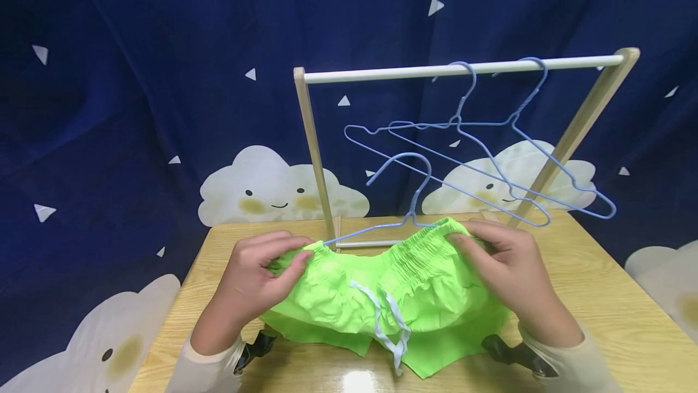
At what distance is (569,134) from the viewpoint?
16.59 inches

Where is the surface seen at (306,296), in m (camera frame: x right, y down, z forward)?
(-0.049, 0.139, 0.326)

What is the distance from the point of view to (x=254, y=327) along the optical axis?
51.6cm

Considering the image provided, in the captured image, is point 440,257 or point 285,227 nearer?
point 440,257

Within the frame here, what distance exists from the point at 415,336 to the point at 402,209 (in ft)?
1.060

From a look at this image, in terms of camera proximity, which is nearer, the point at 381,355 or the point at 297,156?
the point at 381,355

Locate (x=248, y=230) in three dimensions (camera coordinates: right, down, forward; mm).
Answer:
(-267, 105, 715)

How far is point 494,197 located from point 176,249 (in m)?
0.767

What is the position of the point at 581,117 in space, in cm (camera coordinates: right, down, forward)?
(36.0, -13.3, 39.9)

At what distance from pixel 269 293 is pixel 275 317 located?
23.2cm

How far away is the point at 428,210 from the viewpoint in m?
0.706

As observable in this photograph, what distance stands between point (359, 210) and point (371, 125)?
0.278 meters

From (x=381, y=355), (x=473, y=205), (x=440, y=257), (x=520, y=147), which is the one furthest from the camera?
(x=473, y=205)

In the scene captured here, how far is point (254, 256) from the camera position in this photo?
0.919 ft

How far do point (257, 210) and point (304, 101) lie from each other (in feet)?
1.439

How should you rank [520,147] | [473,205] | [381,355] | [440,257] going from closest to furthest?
1. [440,257]
2. [381,355]
3. [520,147]
4. [473,205]

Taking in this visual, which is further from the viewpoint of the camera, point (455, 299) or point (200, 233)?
point (200, 233)

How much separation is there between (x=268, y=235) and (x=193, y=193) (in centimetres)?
39.2

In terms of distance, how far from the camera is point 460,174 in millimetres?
618

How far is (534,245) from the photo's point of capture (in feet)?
0.901

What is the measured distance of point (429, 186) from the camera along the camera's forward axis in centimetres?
65.3

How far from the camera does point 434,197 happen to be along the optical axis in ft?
2.202

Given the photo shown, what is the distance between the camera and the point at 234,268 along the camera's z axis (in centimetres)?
28.9
